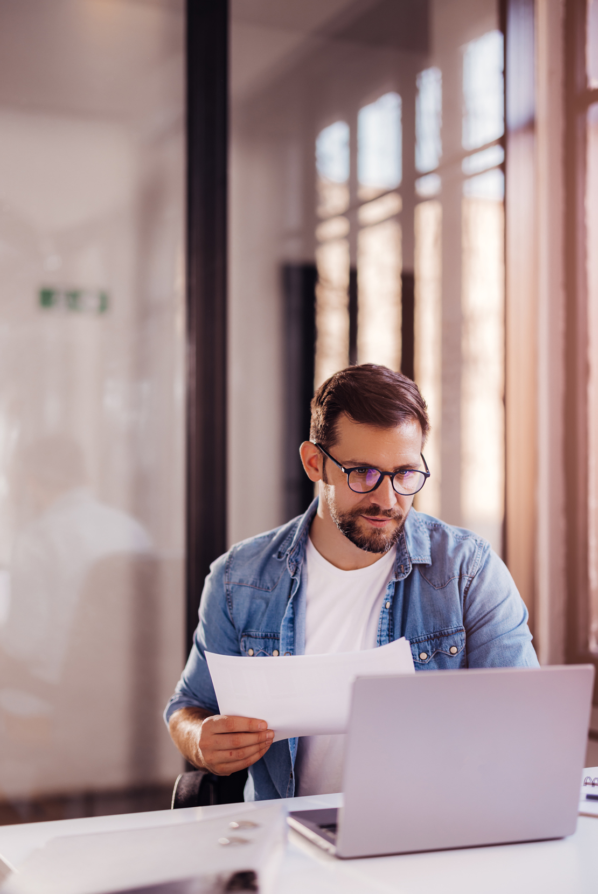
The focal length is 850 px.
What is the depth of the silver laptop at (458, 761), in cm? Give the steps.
Edges: (289, 814), (579, 795)
True size ≈ 36.0 cm
Size in pixels = sqrt((579 - 289)^2 + (814 - 795)^2) = 291 px
Distance from the camera = focal length * true size / size in pixels = 850 * 36.0 / 291 = 105.2 cm
